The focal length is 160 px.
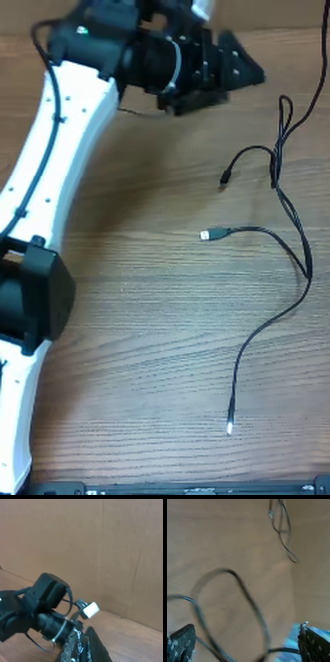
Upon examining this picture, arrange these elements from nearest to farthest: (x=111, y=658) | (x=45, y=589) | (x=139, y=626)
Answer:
(x=45, y=589) → (x=111, y=658) → (x=139, y=626)

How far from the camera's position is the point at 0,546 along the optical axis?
0.887m

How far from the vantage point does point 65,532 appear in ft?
1.937

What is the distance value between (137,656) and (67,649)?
624 millimetres

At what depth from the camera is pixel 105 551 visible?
0.552 metres

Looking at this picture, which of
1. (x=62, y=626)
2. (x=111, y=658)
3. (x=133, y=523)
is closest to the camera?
(x=62, y=626)

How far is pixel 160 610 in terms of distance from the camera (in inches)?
23.26

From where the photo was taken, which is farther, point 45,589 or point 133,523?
point 133,523

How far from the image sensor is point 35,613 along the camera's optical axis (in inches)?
13.04

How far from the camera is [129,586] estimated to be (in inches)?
23.42

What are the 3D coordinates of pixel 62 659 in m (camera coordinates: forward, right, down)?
(0.062, -0.007, 0.030)

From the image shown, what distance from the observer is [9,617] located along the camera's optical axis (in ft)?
0.946

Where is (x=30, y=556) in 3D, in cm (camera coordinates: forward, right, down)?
(79.9, -24.9, -11.8)

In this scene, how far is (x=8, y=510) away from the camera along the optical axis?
67.2 centimetres

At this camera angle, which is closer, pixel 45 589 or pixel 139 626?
pixel 45 589

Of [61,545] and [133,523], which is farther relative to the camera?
[61,545]

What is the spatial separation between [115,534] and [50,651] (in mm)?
500

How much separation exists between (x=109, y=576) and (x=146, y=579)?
0.135 meters

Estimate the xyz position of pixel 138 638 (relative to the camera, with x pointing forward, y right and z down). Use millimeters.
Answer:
(647, 230, 234)

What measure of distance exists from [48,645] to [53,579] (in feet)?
1.407

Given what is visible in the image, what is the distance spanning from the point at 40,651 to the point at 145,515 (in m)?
0.603

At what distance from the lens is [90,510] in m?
0.484

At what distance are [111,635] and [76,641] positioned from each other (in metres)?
0.636
